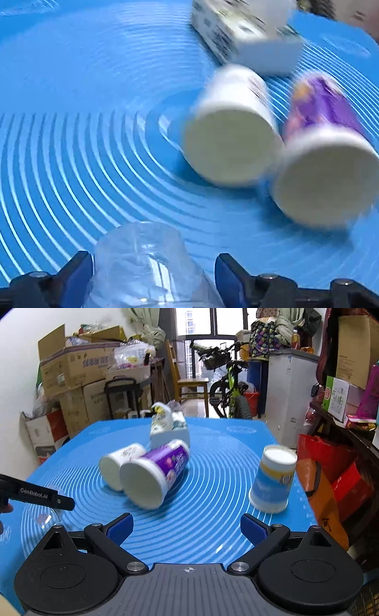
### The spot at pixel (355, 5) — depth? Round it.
1.25 meters.

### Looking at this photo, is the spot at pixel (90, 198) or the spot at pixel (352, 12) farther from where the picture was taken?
The spot at pixel (352, 12).

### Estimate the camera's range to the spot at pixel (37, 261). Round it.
0.20 meters.

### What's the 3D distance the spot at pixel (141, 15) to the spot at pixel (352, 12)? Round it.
1.21 meters.

